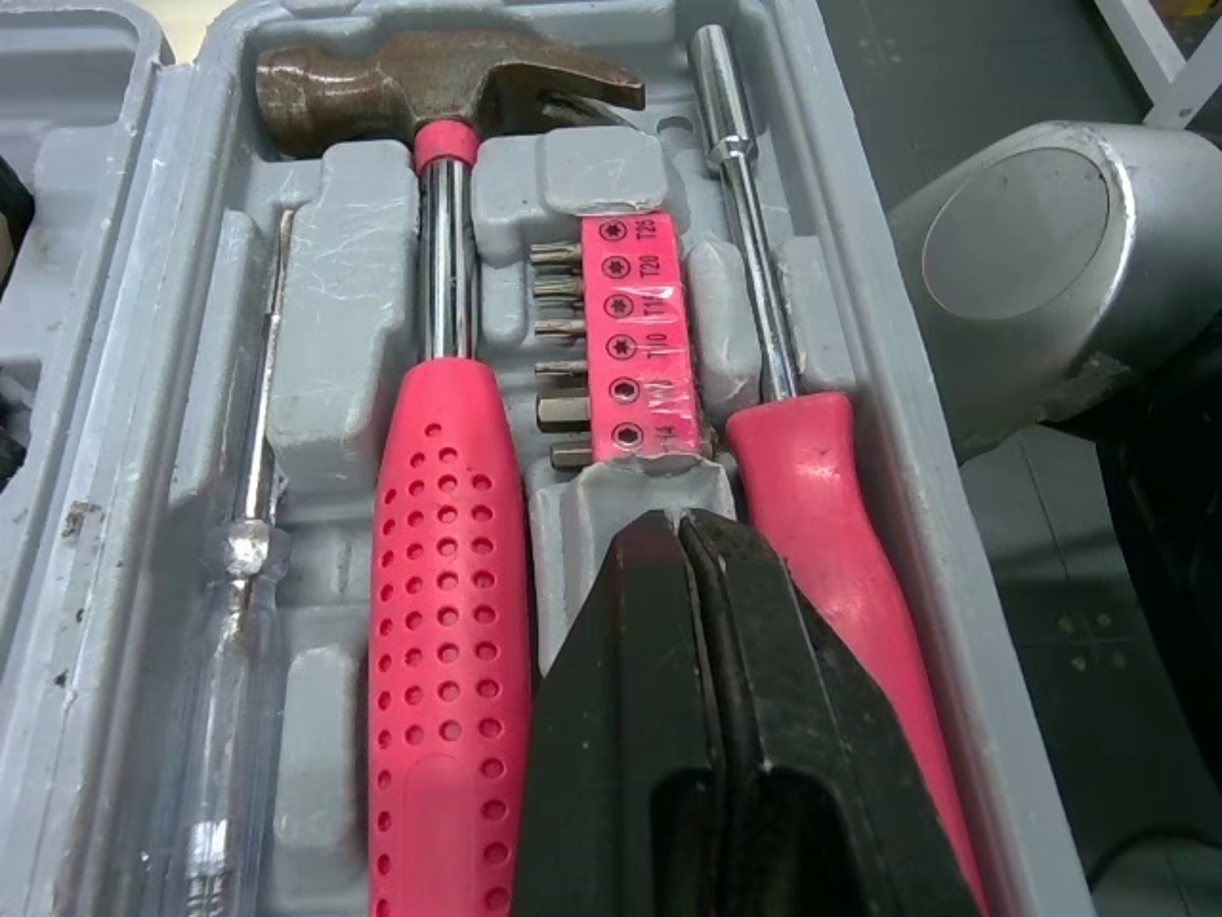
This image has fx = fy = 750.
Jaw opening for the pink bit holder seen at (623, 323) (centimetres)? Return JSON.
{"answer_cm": 1.6}

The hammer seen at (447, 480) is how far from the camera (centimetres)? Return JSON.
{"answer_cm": 10.5}

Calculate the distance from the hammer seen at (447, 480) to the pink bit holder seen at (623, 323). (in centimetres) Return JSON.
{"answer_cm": 3.6}

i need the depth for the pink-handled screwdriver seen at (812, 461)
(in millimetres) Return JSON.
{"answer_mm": 104}

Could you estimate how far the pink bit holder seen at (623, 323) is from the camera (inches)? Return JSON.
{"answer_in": 4.6}

